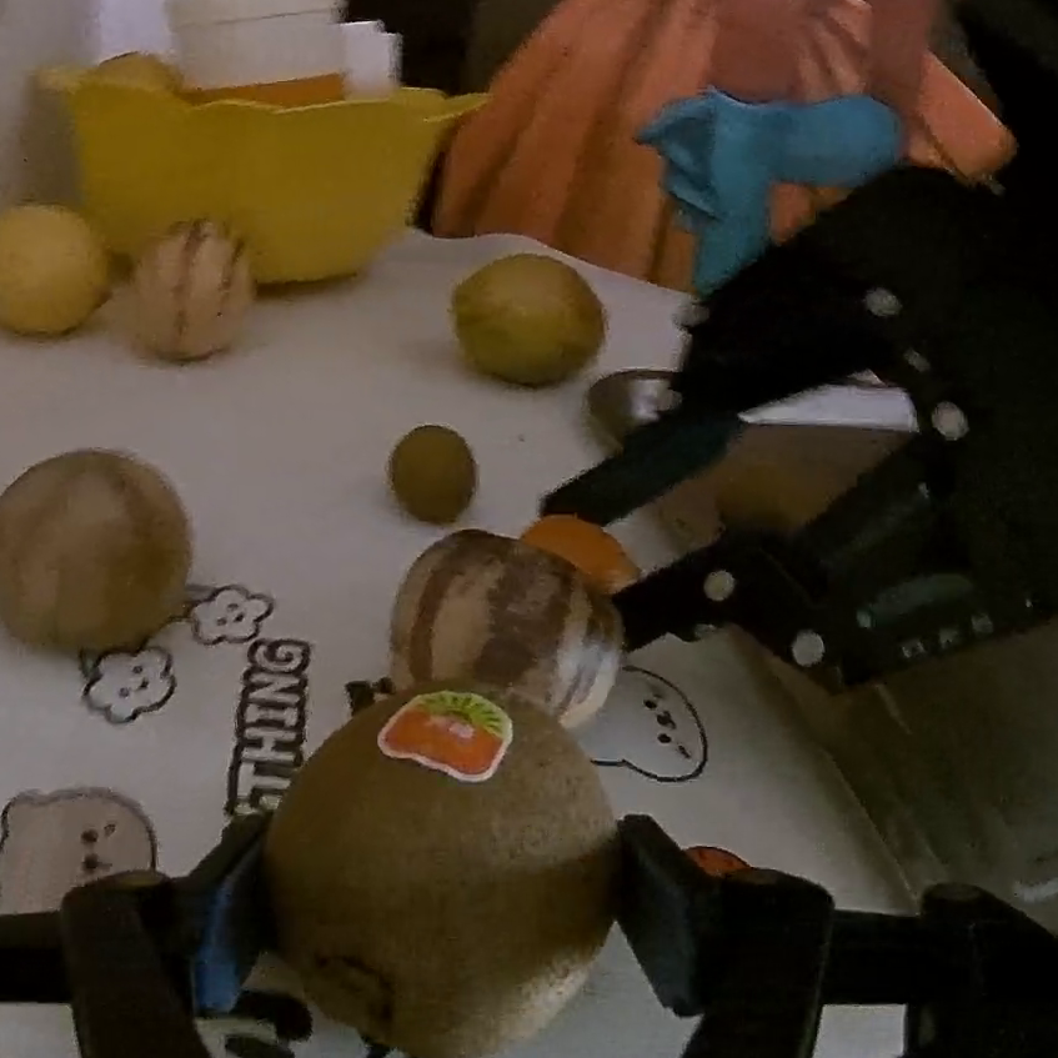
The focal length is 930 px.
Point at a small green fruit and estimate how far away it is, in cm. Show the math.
Position in the image: (432, 470)
Edge pixels: (420, 522), (444, 427)
Apparent size = √((444 − 420)² + (522 − 427)²) = 98 px
True size ≈ 3.0 cm
Depth = focal length × true size ÷ apparent size = 930 × 3.0 ÷ 98 = 28.5 cm
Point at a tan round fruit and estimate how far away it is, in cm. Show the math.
Position in the image: (89, 548)
Edge pixels: (72, 655), (102, 449)
Apparent size = √((102 − 72)² + (655 − 449)²) = 208 px
True size ≈ 4.7 cm
Depth = focal length × true size ÷ apparent size = 930 × 4.7 ÷ 208 = 21.0 cm
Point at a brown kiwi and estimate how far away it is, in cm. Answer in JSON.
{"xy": [445, 873], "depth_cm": 12.3}
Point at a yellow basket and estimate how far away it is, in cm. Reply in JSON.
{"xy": [251, 168], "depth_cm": 35.2}
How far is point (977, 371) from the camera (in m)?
0.170
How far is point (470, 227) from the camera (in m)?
0.773
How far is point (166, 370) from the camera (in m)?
0.337
